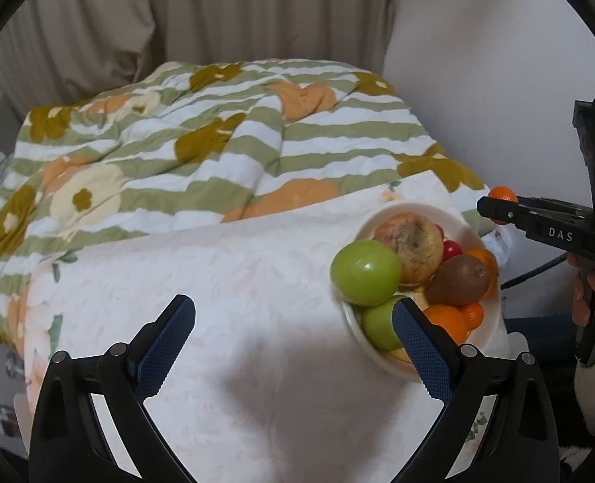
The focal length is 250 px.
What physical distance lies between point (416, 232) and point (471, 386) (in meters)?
0.17

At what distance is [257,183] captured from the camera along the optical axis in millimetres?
511

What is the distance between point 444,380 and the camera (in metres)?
0.06

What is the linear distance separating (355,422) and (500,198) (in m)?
0.25

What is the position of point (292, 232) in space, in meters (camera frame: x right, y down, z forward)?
(-0.005, -0.010, 0.274)

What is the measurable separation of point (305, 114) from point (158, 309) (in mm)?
670

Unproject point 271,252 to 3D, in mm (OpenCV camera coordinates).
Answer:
(-27, 12, 259)

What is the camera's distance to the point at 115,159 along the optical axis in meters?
0.56

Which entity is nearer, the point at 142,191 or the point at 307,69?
the point at 142,191

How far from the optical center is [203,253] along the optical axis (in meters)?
0.25

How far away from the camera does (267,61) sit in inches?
34.67

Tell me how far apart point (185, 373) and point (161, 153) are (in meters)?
0.56

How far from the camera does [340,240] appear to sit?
271mm

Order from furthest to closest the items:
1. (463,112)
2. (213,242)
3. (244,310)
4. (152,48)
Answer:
(152,48) > (463,112) > (213,242) > (244,310)

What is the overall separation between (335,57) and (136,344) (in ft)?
4.77

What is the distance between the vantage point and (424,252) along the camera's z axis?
0.20 metres

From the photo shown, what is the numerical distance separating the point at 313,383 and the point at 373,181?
41.6 centimetres

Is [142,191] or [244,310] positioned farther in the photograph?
[142,191]

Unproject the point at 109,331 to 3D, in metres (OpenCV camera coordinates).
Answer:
(-0.206, 0.103, 0.199)

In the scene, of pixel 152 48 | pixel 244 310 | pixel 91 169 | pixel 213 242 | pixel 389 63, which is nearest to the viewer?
pixel 244 310

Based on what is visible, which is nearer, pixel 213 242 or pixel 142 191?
pixel 213 242

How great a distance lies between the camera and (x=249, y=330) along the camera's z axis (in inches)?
8.62

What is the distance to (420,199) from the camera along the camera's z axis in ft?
1.00
